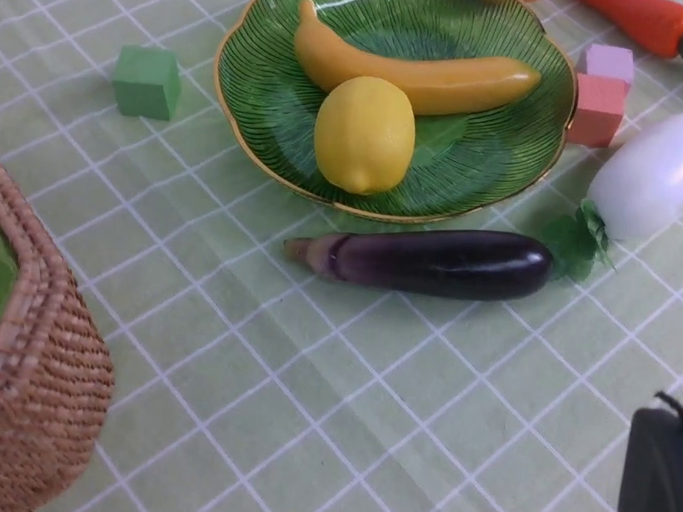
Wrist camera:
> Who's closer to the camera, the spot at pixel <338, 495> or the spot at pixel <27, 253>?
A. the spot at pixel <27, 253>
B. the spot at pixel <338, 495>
A
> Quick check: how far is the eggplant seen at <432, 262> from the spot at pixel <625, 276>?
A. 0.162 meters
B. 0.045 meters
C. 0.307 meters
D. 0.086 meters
A
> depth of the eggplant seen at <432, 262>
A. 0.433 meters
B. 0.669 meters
A
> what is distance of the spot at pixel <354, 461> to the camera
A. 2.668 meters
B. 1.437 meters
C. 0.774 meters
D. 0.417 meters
D
